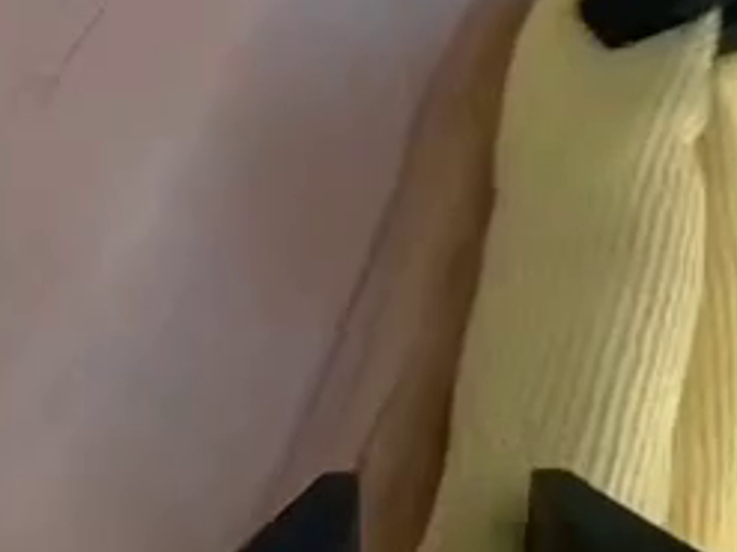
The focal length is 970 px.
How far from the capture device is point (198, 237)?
0.14 metres

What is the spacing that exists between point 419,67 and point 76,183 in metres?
0.06

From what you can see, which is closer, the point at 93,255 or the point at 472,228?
the point at 93,255

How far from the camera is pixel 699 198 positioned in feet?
0.44

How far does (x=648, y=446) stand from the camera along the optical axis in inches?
4.66

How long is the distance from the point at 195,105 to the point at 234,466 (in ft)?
0.17

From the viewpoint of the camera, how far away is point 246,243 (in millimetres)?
138

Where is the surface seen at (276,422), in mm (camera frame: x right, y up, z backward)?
(-13, -20, -131)

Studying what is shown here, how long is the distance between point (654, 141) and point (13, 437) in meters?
0.09

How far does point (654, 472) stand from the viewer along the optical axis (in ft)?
0.39

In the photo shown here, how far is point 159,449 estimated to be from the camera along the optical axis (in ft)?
0.40

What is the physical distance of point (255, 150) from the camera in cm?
14.5

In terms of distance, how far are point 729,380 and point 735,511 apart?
2.1 cm

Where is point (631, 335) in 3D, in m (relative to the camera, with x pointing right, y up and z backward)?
(0.033, -0.008, -0.122)

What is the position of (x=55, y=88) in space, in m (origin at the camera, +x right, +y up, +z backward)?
(-0.043, 0.025, -0.133)

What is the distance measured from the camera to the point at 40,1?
0.14 metres

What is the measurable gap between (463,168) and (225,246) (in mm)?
46

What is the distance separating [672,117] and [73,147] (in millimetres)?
82

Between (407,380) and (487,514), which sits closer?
(487,514)

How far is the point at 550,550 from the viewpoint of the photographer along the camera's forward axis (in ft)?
0.30
